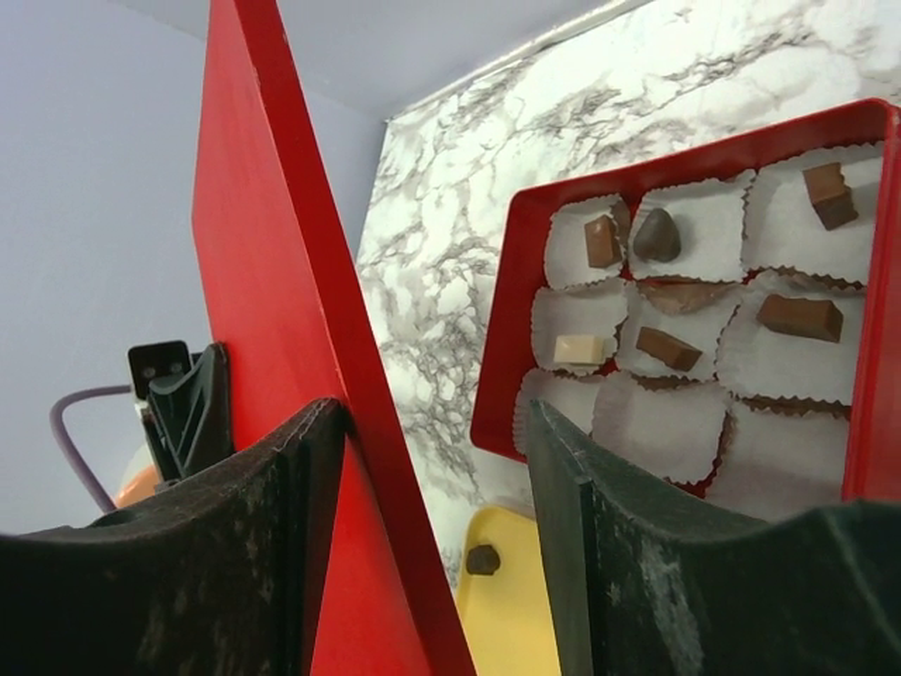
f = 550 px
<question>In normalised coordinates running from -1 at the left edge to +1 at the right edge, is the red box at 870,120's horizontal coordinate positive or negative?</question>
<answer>Positive.</answer>
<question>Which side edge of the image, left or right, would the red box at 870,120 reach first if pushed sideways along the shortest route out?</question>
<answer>Right.</answer>
